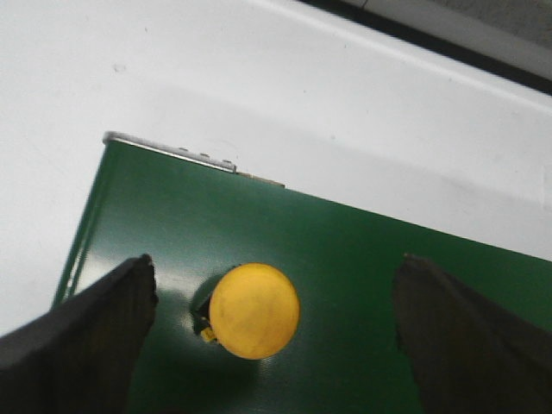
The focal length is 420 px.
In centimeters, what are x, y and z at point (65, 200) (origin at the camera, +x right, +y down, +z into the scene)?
(-14.7, 0.9, 29.7)

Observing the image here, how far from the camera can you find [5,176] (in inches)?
11.49

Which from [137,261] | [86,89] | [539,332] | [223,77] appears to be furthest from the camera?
[223,77]

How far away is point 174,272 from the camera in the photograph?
0.24 meters

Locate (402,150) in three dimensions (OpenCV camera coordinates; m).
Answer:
(0.111, -0.033, 0.374)

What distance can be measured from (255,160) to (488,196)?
0.699 feet

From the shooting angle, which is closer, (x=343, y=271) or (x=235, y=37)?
(x=343, y=271)

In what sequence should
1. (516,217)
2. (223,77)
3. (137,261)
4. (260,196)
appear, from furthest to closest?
(516,217) → (223,77) → (260,196) → (137,261)

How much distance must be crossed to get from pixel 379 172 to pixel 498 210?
0.12 m

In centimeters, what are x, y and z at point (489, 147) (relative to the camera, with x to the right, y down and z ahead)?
(19.8, -3.7, 39.7)

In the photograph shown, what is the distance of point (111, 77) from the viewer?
1.072ft

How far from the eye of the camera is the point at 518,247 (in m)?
0.38

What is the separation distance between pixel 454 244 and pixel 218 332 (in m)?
0.18

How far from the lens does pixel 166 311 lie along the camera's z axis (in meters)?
0.23

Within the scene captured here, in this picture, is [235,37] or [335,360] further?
[235,37]

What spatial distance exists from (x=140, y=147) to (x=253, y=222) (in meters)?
0.08

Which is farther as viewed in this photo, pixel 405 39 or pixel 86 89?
pixel 405 39

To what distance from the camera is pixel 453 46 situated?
1.332ft

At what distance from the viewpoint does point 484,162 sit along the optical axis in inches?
15.39

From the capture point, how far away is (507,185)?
0.39 meters

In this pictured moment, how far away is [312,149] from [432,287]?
260mm

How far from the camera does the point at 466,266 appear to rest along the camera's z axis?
0.927 feet

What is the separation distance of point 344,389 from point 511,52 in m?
0.33
